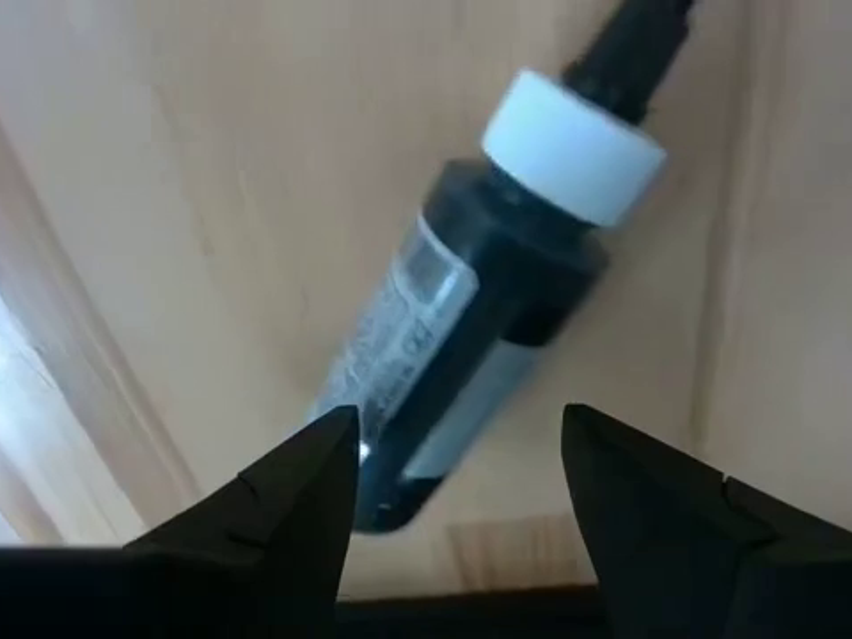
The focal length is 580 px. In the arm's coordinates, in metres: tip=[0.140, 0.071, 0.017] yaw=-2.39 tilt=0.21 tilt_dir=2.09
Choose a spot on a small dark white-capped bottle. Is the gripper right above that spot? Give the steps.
Small dark white-capped bottle: at (487, 320)
Going straight down, the gripper lands at: (464, 424)
Offset right in the picture ≈ 0.002 m
Offset up in the picture ≈ 0.026 m
Picture right, in the arm's axes = (cos(yaw), sin(yaw)) = (cos(-2.39), sin(-2.39)) = (-0.731, -0.683)
Picture up, in the arm's axes = (-sin(yaw), cos(yaw)) = (0.683, -0.731)
Move = offset right × picture right + offset up × picture up = 0.002 × (-0.731, -0.683) + 0.026 × (0.683, -0.731) = (0.016, -0.020) m
Goal = tip + move = (0.140, 0.071) + (0.016, -0.020) = (0.156, 0.051) m
Distance to move = √(0.016² + (-0.020)²) = 0.026 m
Lined up (within 0.02 m)? 0.026 ≥ 0.02, so no
